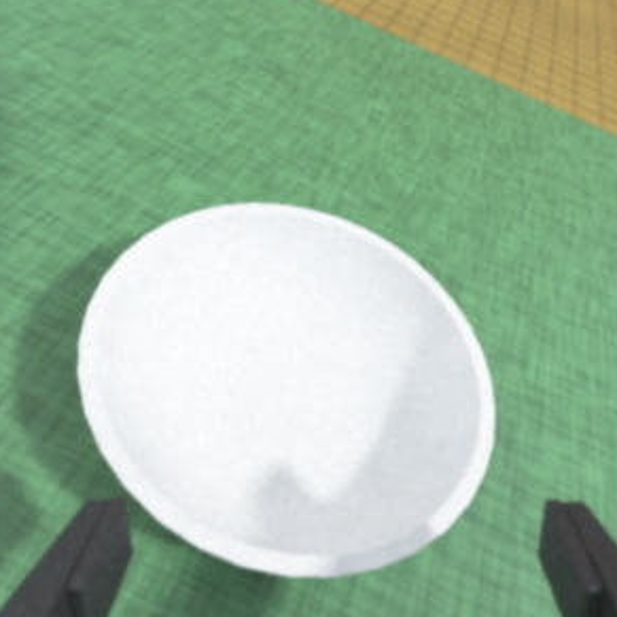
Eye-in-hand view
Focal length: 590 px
**Question:** If I want the jaws centered on the spot at pixel [196, 310] vertically in the wrist view, how far up or down do I go? Answer in cm.
**Answer:** Nudge it 0.5 cm up.

**Question:** What distance is the bowl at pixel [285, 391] from the camera at? Answer in cm.
**Answer:** Looks like 14.2 cm.

**Question:** Do we move right or left to line up with the bowl?
**Answer:** The answer is left.

